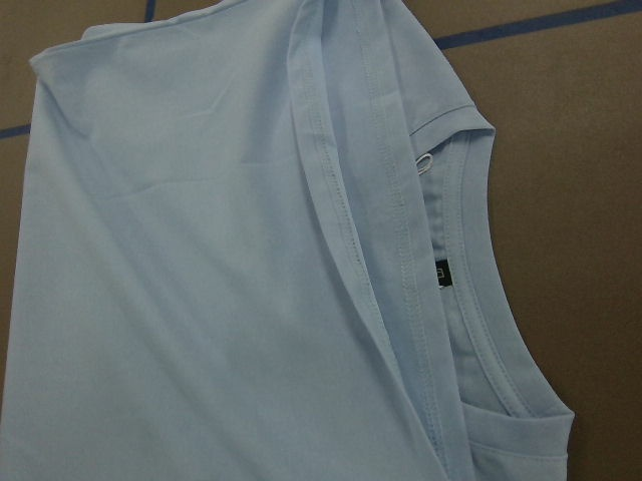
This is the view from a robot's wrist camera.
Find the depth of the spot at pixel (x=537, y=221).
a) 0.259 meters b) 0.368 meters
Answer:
a) 0.259 meters
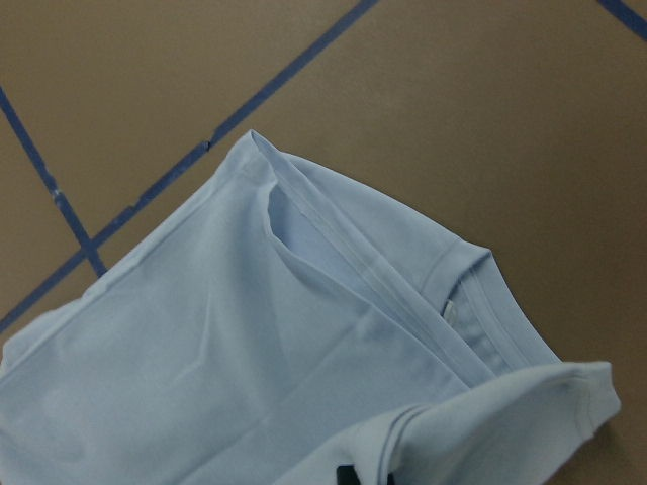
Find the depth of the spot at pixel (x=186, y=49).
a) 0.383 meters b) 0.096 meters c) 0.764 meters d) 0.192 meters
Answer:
a) 0.383 meters
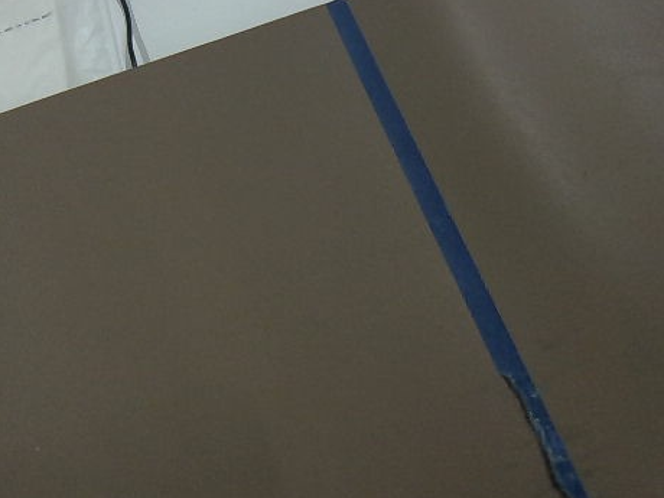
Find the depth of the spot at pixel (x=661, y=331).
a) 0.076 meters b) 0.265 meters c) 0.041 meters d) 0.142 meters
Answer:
b) 0.265 meters
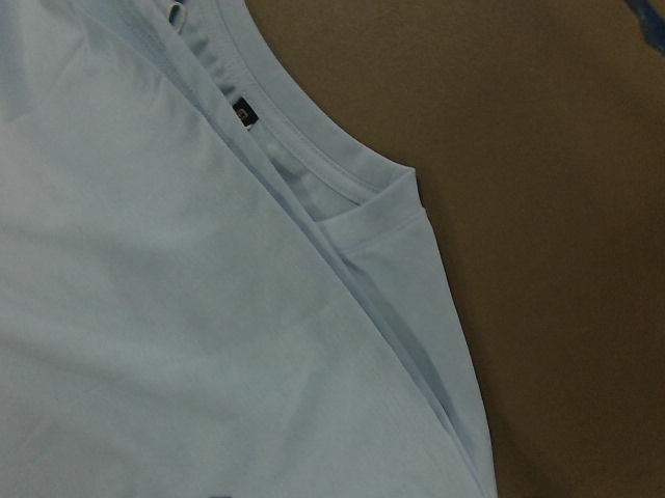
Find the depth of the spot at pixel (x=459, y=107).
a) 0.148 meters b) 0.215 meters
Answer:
b) 0.215 meters
